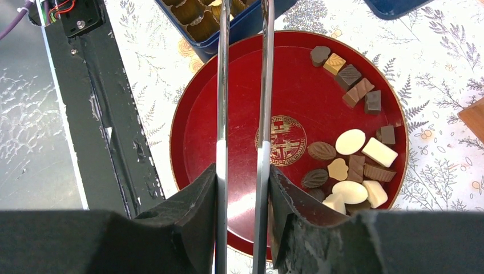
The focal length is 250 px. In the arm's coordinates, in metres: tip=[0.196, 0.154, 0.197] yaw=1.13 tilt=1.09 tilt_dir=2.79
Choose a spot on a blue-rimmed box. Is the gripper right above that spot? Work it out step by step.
Blue-rimmed box: pixel (246, 23)
Where the gripper would land: (268, 181)
Error right in the picture ≈ -0.025 m
Error up in the picture ≈ 0.222 m
Picture right, in the arm's axes = (cos(yaw), sin(yaw)) = (cos(1.13), sin(1.13)) = (0.427, 0.904)
Picture up, in the arm's axes = (-sin(yaw), cos(yaw)) = (-0.904, 0.427)
Move = error right × picture right + error up × picture up = -0.025 × (0.427, 0.904) + 0.222 × (-0.904, 0.427) = (-0.211, 0.072) m
Target = tip + move = (0.196, 0.154) + (-0.211, 0.072) = (-0.015, 0.226) m
Length of the move = √((-0.211)² + 0.072²) = 0.223 m
Lined up (within 0.02 m)? 0.223 ≥ 0.02, so no
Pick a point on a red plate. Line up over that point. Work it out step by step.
Red plate: pixel (313, 116)
Where the gripper would land: (268, 181)
Error right in the picture ≈ 0.063 m
Error up in the picture ≈ 0.087 m
Picture right, in the arm's axes = (cos(yaw), sin(yaw)) = (cos(1.13), sin(1.13)) = (0.427, 0.904)
Picture up, in the arm's axes = (-sin(yaw), cos(yaw)) = (-0.904, 0.427)
Move = error right × picture right + error up × picture up = 0.063 × (0.427, 0.904) + 0.087 × (-0.904, 0.427) = (-0.052, 0.094) m
Target = tip + move = (0.196, 0.154) + (-0.052, 0.094) = (0.144, 0.248) m
Length of the move = √((-0.052)² + 0.094²) = 0.107 m
Lined up before the move (within 0.02 m)? 0.107 ≥ 0.02, so no
